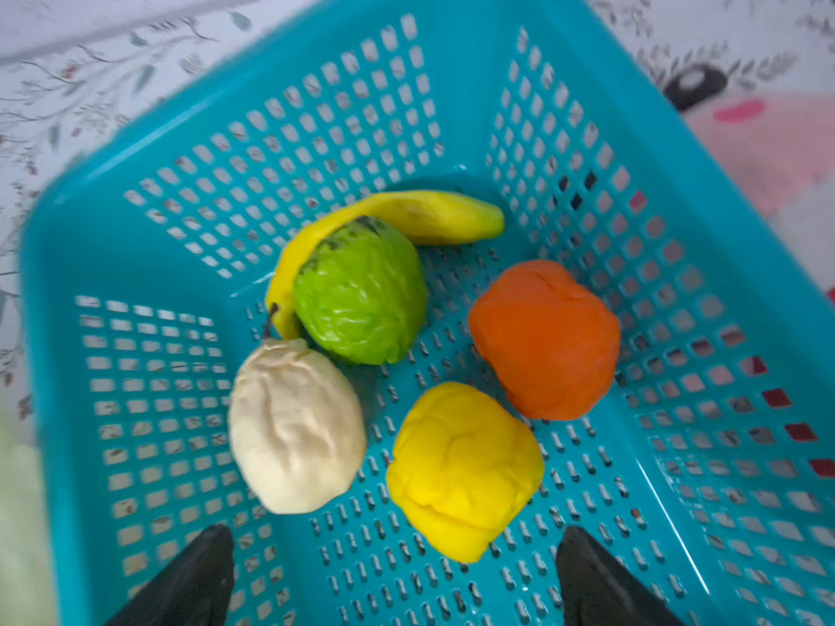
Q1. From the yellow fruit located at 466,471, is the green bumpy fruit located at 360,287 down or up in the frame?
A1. Up.

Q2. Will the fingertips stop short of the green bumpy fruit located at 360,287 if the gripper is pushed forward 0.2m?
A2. Nope.

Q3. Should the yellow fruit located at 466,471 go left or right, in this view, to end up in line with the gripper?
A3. Left.

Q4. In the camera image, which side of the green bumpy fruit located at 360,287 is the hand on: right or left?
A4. Right.

